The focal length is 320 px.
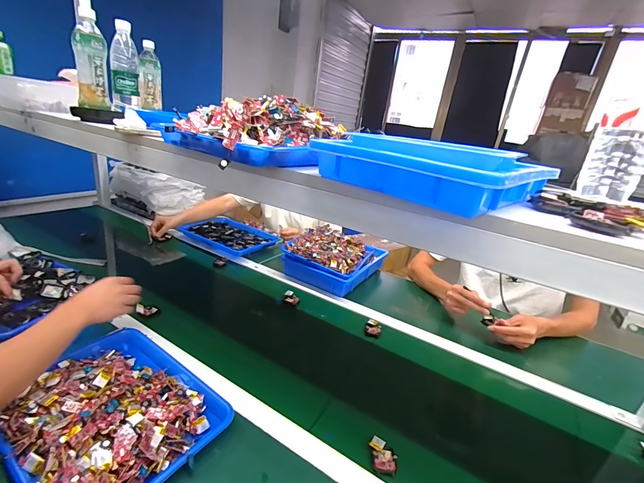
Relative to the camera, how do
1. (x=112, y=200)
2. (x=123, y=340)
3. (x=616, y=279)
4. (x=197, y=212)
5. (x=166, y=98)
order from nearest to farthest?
(x=616, y=279), (x=123, y=340), (x=197, y=212), (x=112, y=200), (x=166, y=98)

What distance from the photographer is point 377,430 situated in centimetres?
54.1

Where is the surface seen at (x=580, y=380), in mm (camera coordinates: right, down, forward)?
(609, 329, 790)

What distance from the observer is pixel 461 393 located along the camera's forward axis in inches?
42.28

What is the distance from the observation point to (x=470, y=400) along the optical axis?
41.82 inches

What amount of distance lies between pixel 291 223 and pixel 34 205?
1.455 metres

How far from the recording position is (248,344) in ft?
4.129

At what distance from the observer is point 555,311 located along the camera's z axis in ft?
3.252

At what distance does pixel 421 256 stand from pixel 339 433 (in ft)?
2.338

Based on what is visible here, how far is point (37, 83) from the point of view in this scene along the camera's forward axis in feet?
2.304

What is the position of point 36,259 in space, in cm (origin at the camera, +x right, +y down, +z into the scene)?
(-74.4, 4.7, 81.0)

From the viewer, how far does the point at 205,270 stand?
4.962ft

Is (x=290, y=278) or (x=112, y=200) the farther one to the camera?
(x=112, y=200)

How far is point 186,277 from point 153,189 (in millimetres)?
417

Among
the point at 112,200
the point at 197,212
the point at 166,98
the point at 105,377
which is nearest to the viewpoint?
the point at 105,377

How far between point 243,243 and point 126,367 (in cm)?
63.5

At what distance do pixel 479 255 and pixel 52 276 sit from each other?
3.014 ft

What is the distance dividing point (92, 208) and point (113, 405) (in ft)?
3.933

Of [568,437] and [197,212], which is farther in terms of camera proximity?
[197,212]

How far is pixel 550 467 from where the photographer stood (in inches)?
35.32

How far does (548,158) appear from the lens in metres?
0.792

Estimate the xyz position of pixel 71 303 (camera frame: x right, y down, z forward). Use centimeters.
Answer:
(-44.9, 11.0, 56.0)

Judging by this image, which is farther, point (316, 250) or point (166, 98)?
point (166, 98)
